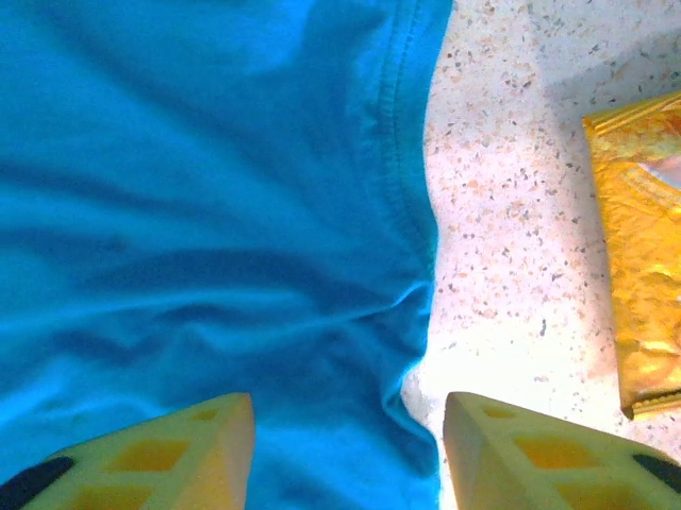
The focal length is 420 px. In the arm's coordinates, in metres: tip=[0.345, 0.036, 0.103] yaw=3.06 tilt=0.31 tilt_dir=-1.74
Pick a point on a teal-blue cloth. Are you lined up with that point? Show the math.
Teal-blue cloth: at (218, 228)
Spot straight below the gripper: (341, 309)
Error right in the picture ≈ -0.051 m
Error up in the picture ≈ 0.035 m
Picture right, in the arm's axes = (cos(yaw), sin(yaw)) = (cos(3.06), sin(3.06)) = (-0.997, 0.082)
Picture up, in the arm's axes = (-sin(yaw), cos(yaw)) = (-0.082, -0.997)
Move = error right × picture right + error up × picture up = -0.051 × (-0.997, 0.082) + 0.035 × (-0.082, -0.997) = (0.048, -0.039) m
Target = tip + move = (0.345, 0.036) + (0.048, -0.039) = (0.393, -0.003) m
Length of the move = √(0.048² + (-0.039)²) = 0.062 m
Lined up (within 0.02 m)? 0.062 ≥ 0.02, so no
